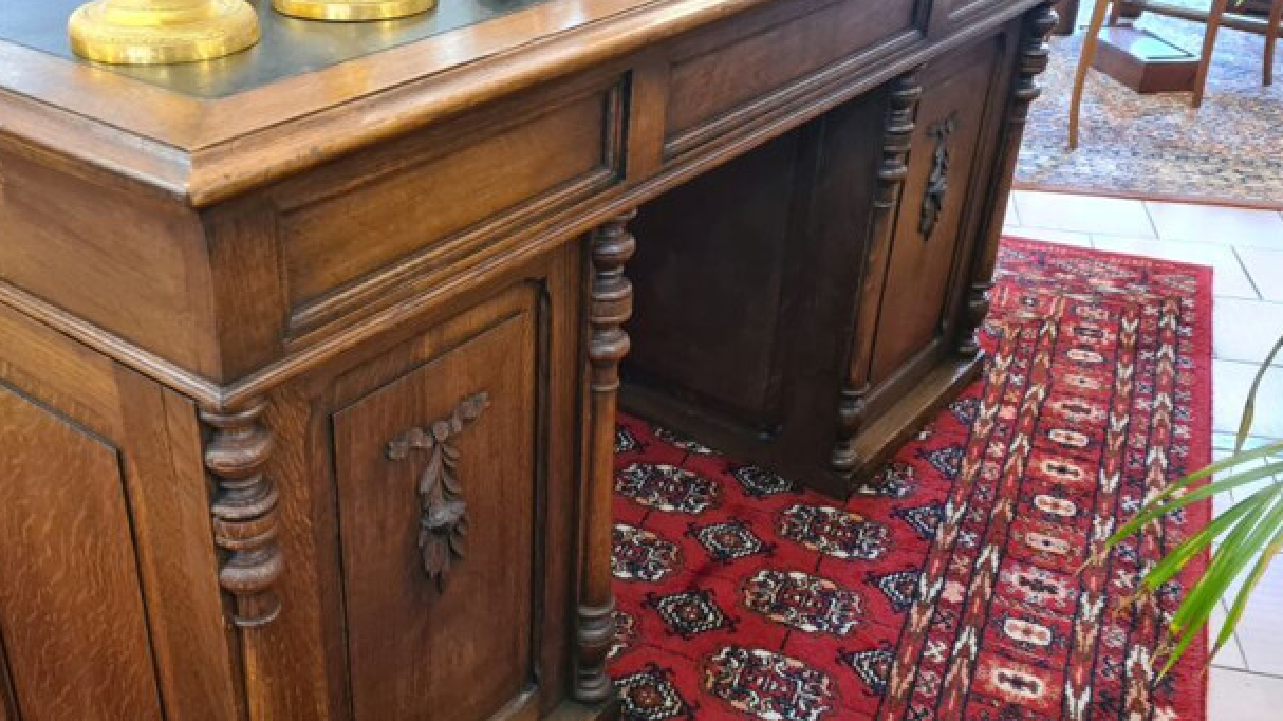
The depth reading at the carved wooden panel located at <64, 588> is 5.6 feet.
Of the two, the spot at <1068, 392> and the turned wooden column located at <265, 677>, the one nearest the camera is the turned wooden column located at <265, 677>.
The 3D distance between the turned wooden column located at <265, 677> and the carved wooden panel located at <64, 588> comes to 0.9 feet.
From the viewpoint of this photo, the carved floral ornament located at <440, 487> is 5.5 feet away.
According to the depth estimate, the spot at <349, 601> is 5.4 feet from the camera.
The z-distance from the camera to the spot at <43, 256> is 4.7 feet.
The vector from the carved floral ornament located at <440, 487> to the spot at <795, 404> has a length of 3.2 feet.
